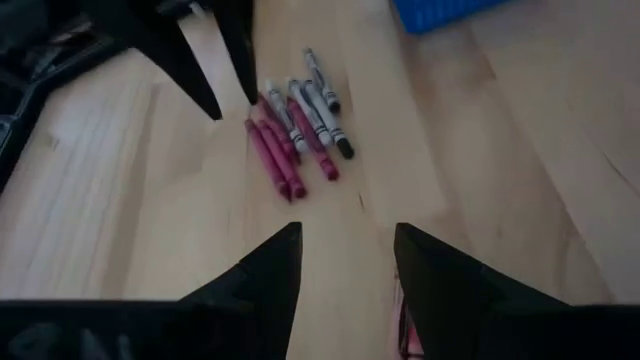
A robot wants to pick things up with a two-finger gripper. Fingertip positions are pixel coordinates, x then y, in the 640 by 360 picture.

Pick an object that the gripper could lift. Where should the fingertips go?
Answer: [[247, 151], [346, 91]]

